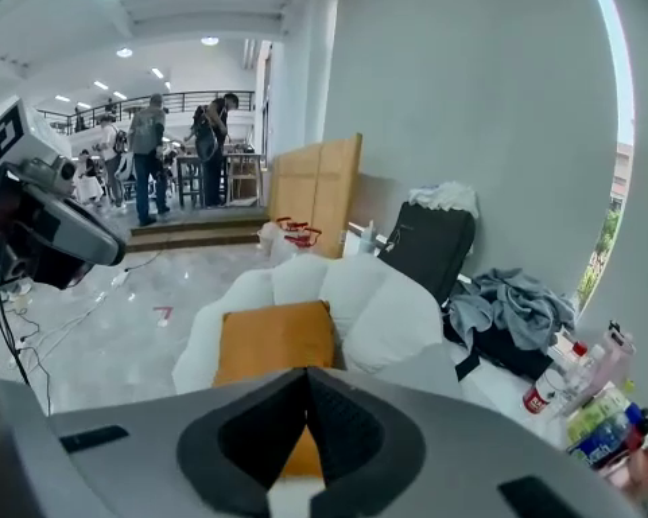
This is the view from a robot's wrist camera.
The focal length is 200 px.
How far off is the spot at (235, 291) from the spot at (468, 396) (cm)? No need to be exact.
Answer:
My estimate is 84 cm.
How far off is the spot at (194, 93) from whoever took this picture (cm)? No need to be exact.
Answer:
It's about 439 cm away.
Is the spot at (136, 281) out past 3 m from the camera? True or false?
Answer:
False.
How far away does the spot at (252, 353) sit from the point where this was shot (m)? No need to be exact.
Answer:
Depth: 0.45 m.
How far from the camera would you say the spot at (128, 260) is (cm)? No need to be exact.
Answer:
It's about 150 cm away.
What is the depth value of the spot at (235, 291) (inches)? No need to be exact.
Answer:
Approximately 30 in.
